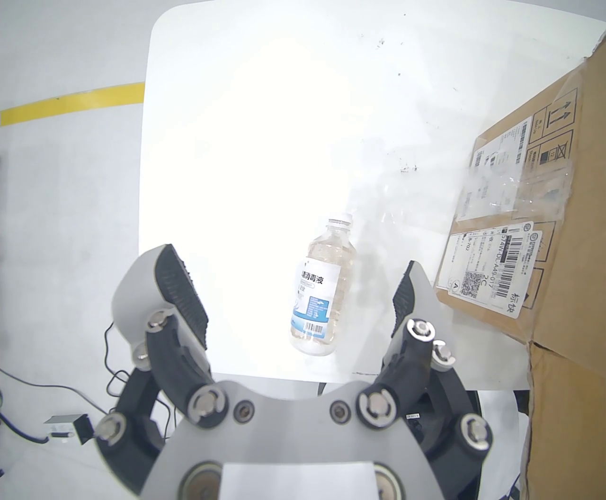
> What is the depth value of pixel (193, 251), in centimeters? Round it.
I'd estimate 35 centimeters.
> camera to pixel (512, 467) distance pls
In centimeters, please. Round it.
About 58 centimeters from the camera.
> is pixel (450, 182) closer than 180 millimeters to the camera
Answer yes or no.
no
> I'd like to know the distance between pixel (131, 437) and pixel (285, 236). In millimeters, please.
Approximately 291 millimeters.
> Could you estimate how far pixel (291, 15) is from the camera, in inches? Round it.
Somewhere near 13 inches.
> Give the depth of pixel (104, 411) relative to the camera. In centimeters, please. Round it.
Somewhere near 103 centimeters.
